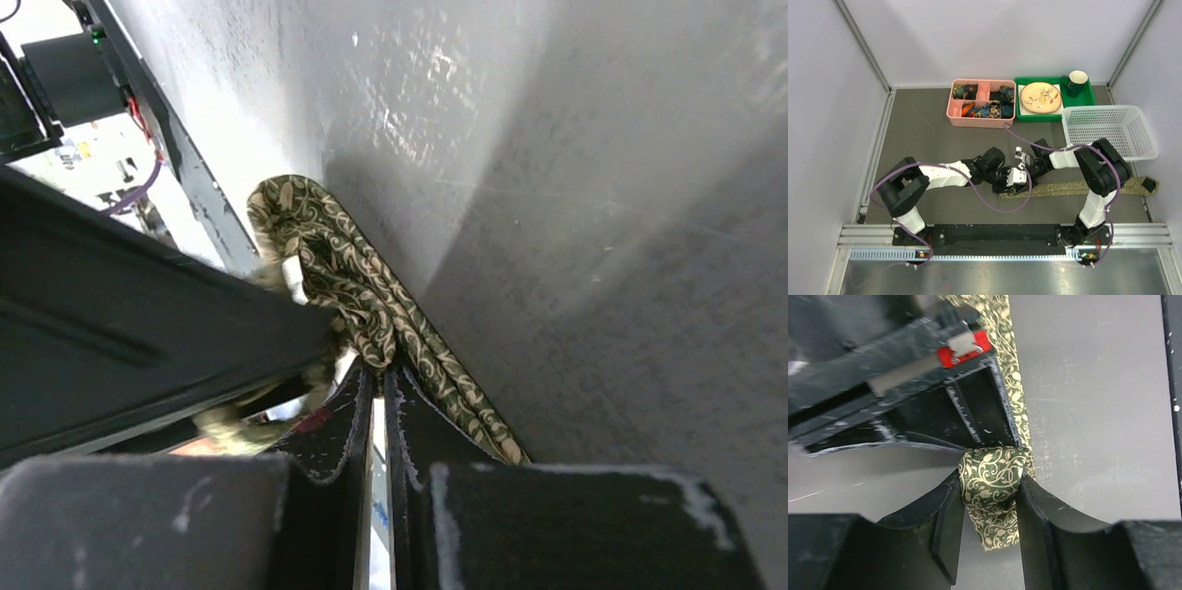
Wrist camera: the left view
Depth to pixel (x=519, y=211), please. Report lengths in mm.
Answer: 77 millimetres from the camera.
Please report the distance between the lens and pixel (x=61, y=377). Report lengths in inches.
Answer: It's 3.6 inches away.
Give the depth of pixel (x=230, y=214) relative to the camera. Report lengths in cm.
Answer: Roughly 30.3 centimetres.
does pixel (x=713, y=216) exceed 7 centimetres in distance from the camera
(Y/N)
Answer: N
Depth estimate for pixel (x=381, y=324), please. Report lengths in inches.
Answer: The depth is 4.9 inches.
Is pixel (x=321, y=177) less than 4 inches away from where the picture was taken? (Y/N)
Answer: N
